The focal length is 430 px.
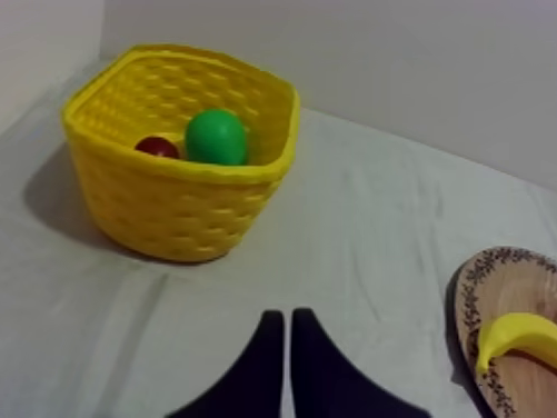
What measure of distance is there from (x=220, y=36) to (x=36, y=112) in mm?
297

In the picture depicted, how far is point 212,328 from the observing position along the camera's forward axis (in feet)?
0.992

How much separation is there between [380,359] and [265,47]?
0.480 metres

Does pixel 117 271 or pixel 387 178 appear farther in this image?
pixel 387 178

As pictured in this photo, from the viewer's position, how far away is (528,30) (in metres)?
0.540

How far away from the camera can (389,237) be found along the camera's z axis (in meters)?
0.447

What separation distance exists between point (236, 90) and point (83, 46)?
306 millimetres

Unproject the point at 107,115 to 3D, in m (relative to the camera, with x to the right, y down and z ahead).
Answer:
(-0.156, -0.086, 0.364)

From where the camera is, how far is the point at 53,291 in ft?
0.926

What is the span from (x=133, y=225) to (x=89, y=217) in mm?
78

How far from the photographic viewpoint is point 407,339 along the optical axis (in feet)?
1.115

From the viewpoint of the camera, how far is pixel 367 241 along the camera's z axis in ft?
1.421

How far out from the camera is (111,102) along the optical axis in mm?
370

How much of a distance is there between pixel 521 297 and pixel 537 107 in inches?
14.47

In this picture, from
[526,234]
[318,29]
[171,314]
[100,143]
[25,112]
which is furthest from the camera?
[318,29]

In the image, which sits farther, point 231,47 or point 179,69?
point 231,47

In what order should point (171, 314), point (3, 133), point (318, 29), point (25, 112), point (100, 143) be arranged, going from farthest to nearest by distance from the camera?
1. point (318, 29)
2. point (25, 112)
3. point (3, 133)
4. point (171, 314)
5. point (100, 143)

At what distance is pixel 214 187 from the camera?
276 millimetres

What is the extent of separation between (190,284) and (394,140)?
432 mm

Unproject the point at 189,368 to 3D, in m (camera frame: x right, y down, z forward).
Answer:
(-0.059, 0.107, 0.270)

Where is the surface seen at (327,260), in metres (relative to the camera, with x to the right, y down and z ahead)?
(0.045, 0.048, 0.395)

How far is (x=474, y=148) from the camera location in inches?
26.01

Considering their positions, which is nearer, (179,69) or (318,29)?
(179,69)
